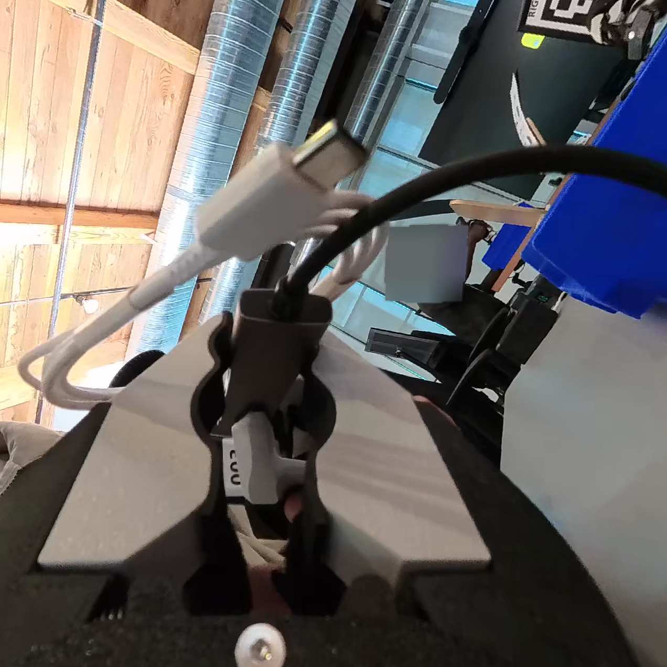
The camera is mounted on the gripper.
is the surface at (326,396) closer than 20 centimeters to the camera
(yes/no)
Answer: Yes.
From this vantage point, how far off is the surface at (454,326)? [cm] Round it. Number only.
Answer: 240
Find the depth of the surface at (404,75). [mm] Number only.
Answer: 5071
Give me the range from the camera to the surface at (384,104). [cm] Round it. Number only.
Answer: 503
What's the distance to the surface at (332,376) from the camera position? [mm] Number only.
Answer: 103
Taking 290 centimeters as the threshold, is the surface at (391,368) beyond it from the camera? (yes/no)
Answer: Yes.
